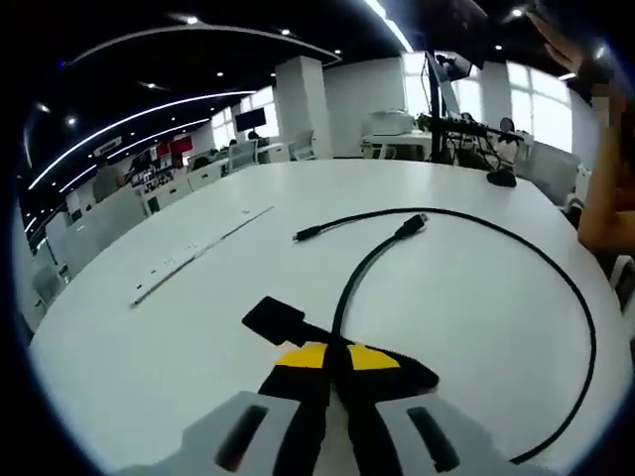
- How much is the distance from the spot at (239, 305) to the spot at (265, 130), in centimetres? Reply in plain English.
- A straight line from the spot at (239, 305) to the spot at (265, 130) would be 600.4 centimetres long.
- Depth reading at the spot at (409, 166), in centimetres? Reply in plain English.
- The spot at (409, 166) appears at a camera distance of 54.1 centimetres.
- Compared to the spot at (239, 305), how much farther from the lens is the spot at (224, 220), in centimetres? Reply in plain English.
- The depth of the spot at (224, 220) exceeds that of the spot at (239, 305) by 18.3 centimetres.
